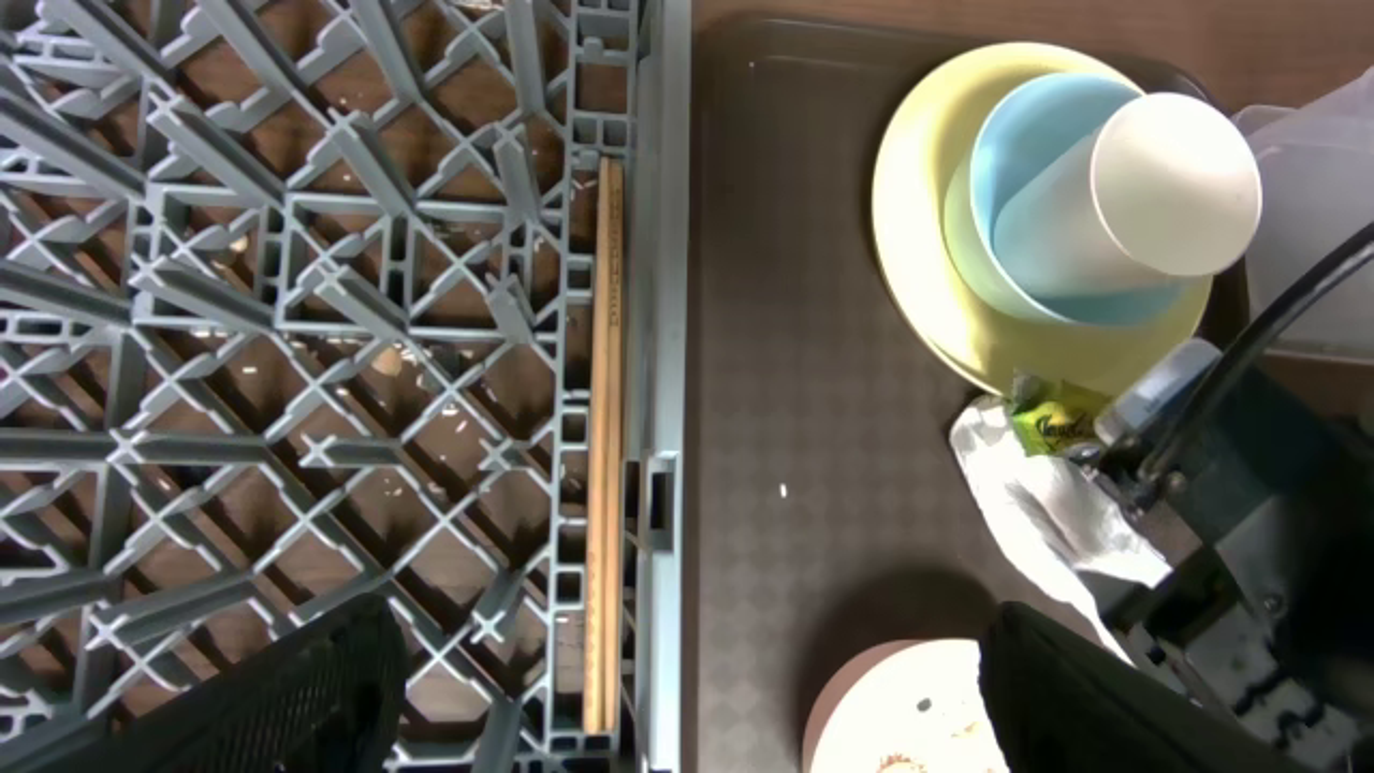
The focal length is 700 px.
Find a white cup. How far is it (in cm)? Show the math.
Pixel: (1132, 217)
Endpoints: (1076, 144), (1183, 278)
Span in pixels = √((1183 - 1076)² + (278 - 144)²) = 171 px
Physical span ≈ 6.7 cm
Depth = focal length · physical span / span in pixels = 700 · 6.7 / 171 = 27.4 cm
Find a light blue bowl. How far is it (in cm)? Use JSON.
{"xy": [1061, 104], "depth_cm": 31.6}
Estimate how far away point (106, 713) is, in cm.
26.3
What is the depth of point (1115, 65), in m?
0.378
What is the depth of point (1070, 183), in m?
0.279
